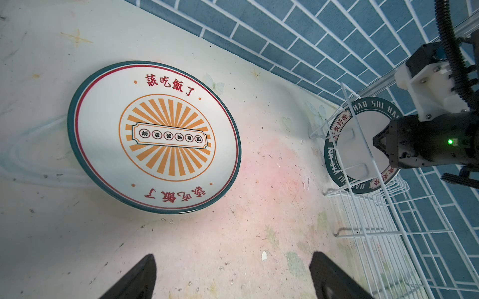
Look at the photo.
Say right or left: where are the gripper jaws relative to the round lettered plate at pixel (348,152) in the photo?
Left.
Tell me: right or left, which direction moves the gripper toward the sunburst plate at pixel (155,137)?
Left.
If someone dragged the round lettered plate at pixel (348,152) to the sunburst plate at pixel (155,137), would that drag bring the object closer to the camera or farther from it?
Closer.
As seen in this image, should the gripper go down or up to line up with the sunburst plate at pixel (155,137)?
Up.
